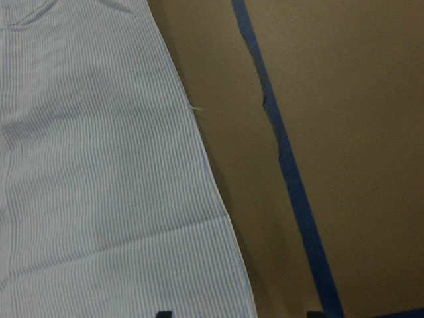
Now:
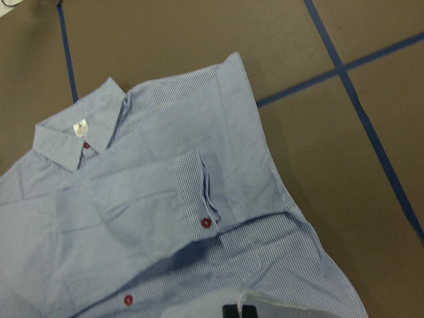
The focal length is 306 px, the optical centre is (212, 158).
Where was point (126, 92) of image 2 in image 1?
out of view
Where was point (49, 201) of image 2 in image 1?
out of view
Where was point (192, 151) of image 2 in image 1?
out of view
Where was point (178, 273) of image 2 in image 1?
out of view
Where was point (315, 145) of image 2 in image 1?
out of view
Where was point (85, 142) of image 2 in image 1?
out of view
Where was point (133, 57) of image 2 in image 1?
out of view
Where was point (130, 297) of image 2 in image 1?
out of view
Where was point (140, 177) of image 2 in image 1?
out of view
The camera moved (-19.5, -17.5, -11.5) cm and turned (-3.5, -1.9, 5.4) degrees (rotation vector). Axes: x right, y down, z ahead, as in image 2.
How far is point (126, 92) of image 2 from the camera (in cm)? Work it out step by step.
In image 1: out of view, so can't triangulate
Estimated depth ≈ 49.2 cm
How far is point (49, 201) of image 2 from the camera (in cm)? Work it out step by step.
In image 1: out of view, so can't triangulate
Estimated depth ≈ 48.2 cm
